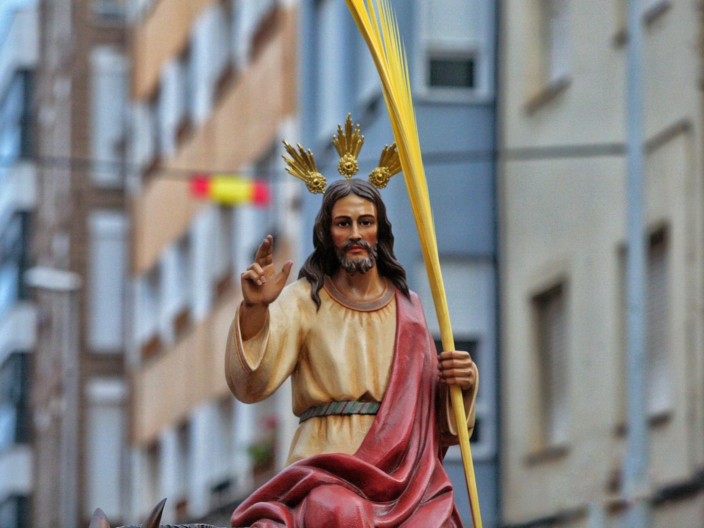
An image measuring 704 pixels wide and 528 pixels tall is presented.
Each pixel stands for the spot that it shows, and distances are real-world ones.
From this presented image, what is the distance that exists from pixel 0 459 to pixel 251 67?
1571cm

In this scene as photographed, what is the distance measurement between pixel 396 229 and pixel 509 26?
3.06m

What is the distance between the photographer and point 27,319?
44429 mm

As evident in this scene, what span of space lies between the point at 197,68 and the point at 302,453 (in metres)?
25.6

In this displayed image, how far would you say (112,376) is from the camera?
144 ft

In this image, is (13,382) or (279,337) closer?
(279,337)

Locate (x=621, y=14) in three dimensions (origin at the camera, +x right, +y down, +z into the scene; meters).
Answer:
(2.54, -2.35, 22.44)

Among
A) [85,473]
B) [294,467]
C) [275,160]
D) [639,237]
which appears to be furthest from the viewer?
[85,473]

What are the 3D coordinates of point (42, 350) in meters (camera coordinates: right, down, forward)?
(-5.72, 1.60, 44.03)

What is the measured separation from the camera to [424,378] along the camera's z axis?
9.49 m

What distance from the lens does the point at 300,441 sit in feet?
30.8

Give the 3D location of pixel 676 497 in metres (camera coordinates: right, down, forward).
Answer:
(2.78, 2.00, 20.43)

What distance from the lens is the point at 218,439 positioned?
3249 centimetres

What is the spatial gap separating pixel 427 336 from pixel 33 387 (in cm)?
3573

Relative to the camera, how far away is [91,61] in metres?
44.2

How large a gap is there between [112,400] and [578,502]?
74.1ft

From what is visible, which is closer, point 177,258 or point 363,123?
point 363,123

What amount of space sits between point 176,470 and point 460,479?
14.7 meters

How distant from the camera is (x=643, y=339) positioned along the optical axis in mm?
19391

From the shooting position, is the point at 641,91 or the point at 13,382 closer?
the point at 641,91

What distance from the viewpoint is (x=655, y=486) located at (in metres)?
20.5

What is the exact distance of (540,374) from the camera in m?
23.6

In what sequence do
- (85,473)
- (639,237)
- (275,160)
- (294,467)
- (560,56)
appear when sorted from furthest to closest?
(85,473) > (275,160) > (560,56) > (639,237) > (294,467)
